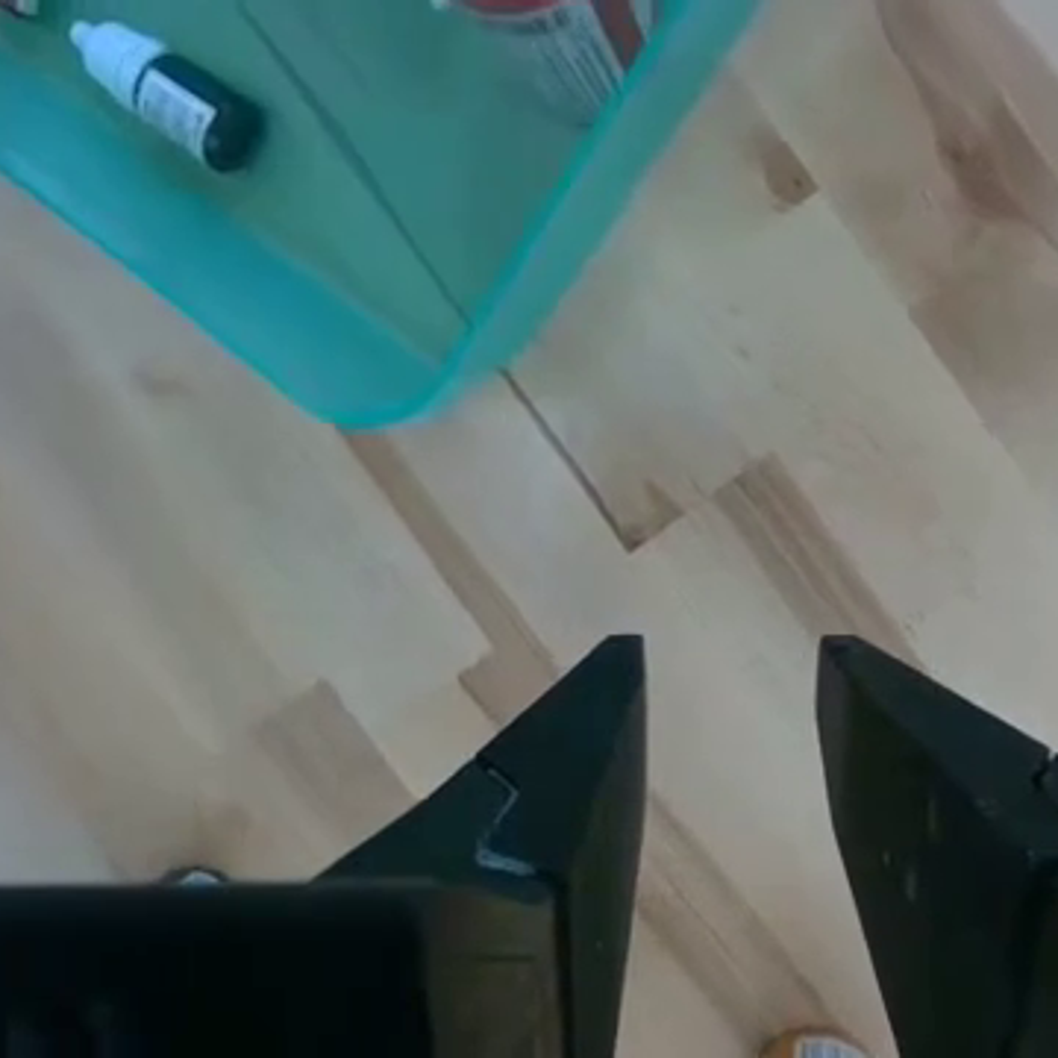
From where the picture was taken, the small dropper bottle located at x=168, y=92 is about 221 mm away.
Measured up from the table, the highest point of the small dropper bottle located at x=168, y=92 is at 19 mm.
